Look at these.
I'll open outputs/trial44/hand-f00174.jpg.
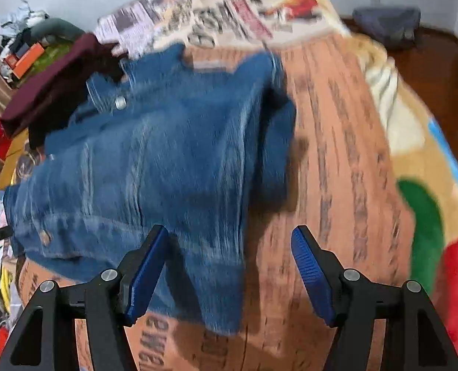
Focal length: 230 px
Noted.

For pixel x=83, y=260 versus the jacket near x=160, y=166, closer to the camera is the jacket near x=160, y=166.
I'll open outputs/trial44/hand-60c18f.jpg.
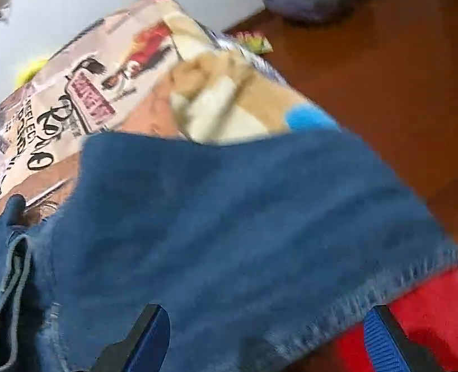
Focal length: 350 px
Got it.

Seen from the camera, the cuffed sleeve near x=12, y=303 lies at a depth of 192 millimetres.
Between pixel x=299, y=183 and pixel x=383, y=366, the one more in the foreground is pixel x=383, y=366.
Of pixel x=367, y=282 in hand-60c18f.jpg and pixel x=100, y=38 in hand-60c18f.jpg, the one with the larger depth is pixel x=100, y=38 in hand-60c18f.jpg.
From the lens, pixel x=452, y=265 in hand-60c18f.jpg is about 155 millimetres away.
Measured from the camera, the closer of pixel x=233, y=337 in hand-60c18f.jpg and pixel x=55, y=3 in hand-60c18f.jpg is pixel x=233, y=337 in hand-60c18f.jpg.
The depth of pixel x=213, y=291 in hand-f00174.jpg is 115 millimetres.
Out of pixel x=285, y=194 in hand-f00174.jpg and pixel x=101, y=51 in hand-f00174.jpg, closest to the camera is pixel x=285, y=194 in hand-f00174.jpg.
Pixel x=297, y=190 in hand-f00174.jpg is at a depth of 152 millimetres.
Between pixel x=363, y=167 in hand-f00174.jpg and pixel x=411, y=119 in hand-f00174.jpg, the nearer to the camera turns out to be pixel x=363, y=167 in hand-f00174.jpg.
